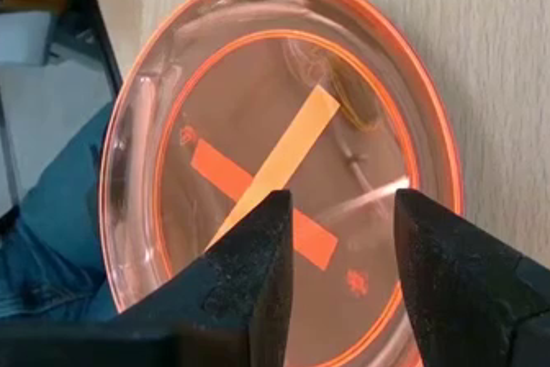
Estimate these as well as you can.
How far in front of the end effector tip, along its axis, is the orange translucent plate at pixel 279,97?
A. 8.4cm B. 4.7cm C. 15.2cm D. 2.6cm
A
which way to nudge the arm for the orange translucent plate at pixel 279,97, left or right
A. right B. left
B
